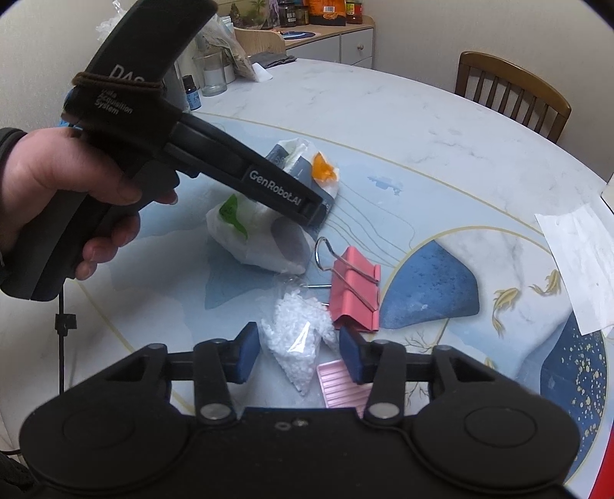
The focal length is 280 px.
The z-distance from the camera to the surface at (384, 283) is 20 centimetres.
The z-distance from the camera to the surface at (236, 255) is 20 centimetres.
The z-distance from the camera to the surface at (439, 252) is 22 centimetres.
The z-distance from the camera to the surface at (467, 102) is 40 centimetres.
The z-distance from the camera to the surface at (396, 49) is 87 centimetres.
